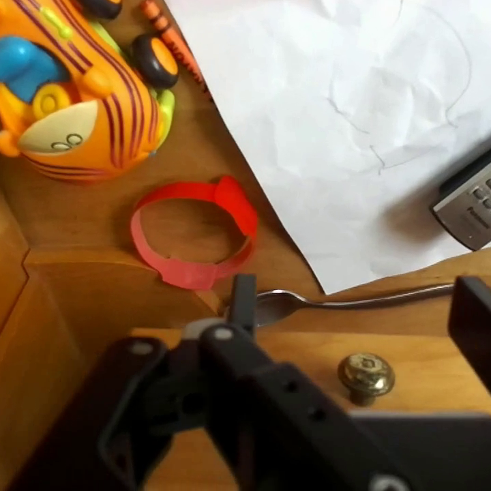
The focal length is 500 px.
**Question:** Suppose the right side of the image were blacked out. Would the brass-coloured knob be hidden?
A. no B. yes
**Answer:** B. yes

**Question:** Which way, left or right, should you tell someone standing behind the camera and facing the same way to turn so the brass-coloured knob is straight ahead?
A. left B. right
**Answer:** B. right

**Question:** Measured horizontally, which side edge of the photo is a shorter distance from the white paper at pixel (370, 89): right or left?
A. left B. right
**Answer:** B. right

